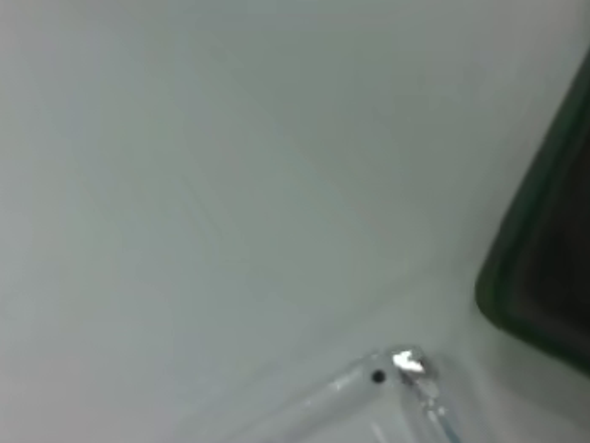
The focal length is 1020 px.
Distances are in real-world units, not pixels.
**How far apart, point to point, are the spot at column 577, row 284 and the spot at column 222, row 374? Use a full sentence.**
The vector from the spot at column 577, row 284 to the spot at column 222, row 374 has a length of 7 centimeters.

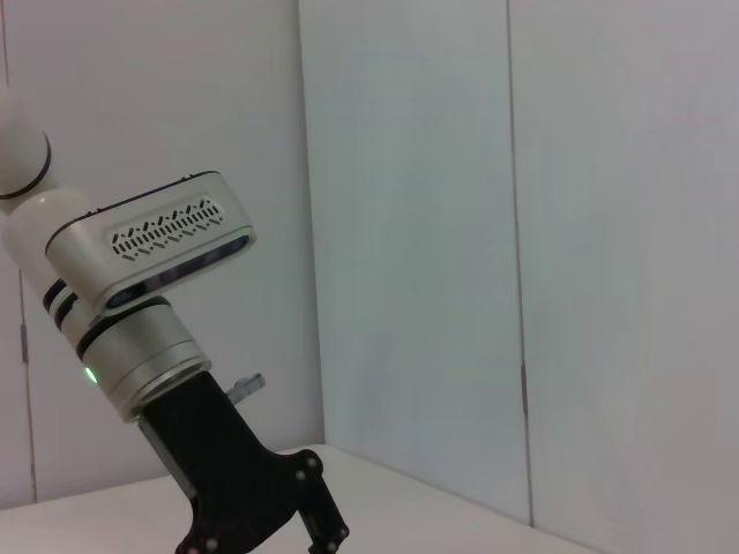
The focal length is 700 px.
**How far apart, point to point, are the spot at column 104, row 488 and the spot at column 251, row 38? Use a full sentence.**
The vector from the spot at column 104, row 488 to the spot at column 251, row 38 has a length of 61 centimeters.

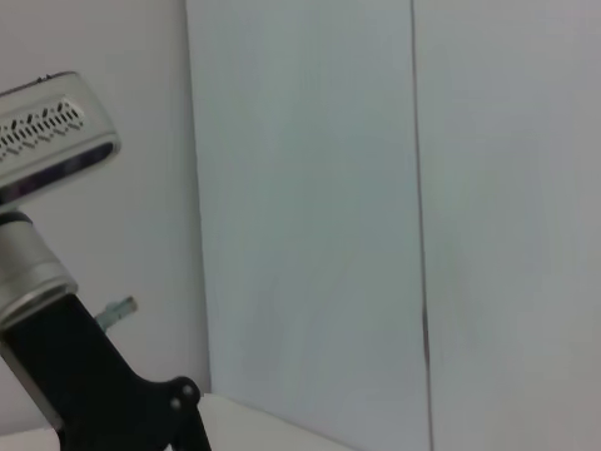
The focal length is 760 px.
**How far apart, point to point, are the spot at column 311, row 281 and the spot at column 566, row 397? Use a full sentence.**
The vector from the spot at column 311, row 281 to the spot at column 566, row 397 has a length of 31 centimeters.

